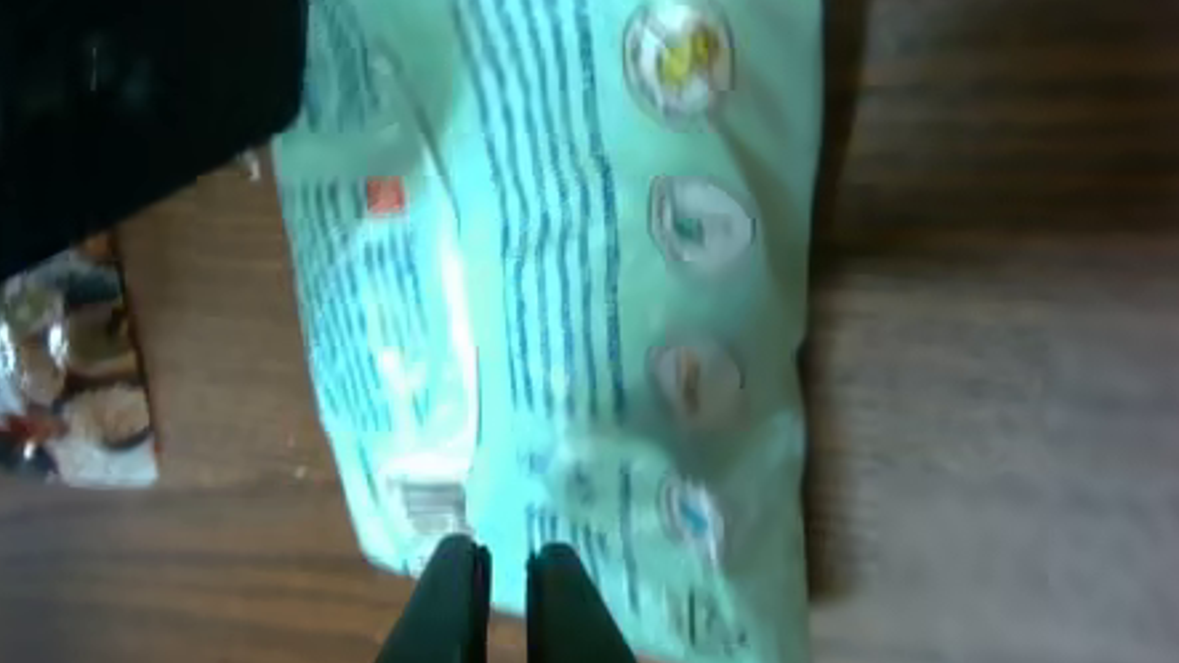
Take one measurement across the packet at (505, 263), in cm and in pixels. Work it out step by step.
Physical size ≈ 7.2 cm
Endpoints: (291, 263), (807, 263)
Apparent size = 807 − 291 = 516 px
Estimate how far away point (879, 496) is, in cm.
12.4
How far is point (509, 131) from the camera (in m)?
0.103
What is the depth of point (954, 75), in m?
0.102
